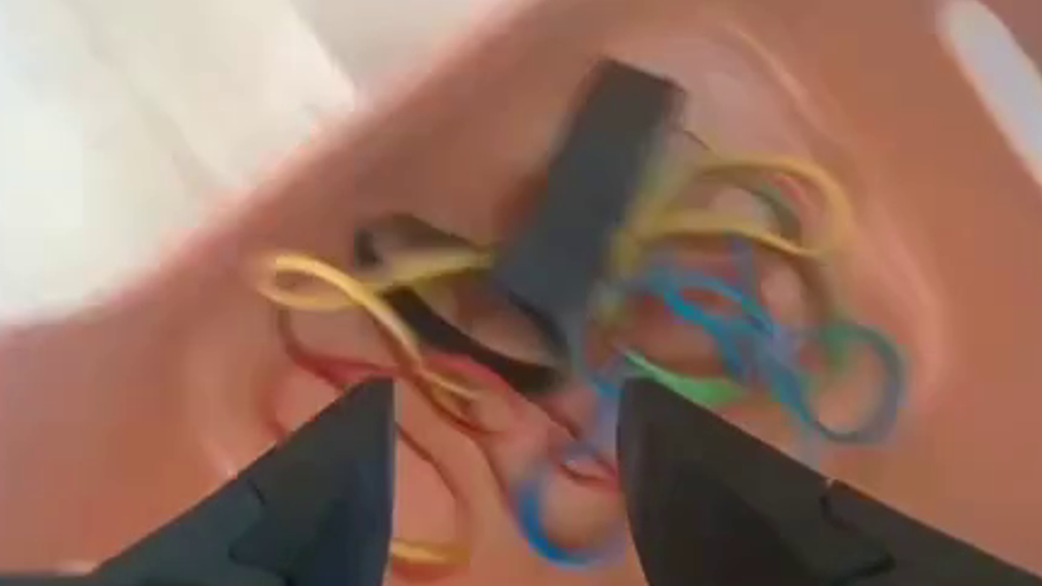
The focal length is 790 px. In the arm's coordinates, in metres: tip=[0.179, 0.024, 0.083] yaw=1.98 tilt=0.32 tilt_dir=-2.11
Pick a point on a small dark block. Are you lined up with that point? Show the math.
Small dark block: pixel (590, 204)
Going straight down, the gripper lands at: (534, 324)
Offset right in the image ≈ 0.011 m
Offset up in the image ≈ 0.026 m
Image right, in the arm's axes = (cos(yaw), sin(yaw)) = (cos(1.98), sin(1.98)) = (-0.398, 0.917)
Image up, in the arm's axes = (-sin(yaw), cos(yaw)) = (-0.917, -0.398)
Move = offset right * image right + offset up * image up = 0.011 * (-0.398, 0.917) + 0.026 * (-0.917, -0.398) = (-0.028, 0.000) m
Goal = tip + move = (0.179, 0.024) + (-0.028, 0.000) = (0.151, 0.024) m
Length of the move = sqrt((-0.028)^2 + 0.000^2) = 0.028 m
Lined up (within 0.02 m)? 0.028 >= 0.02, so no
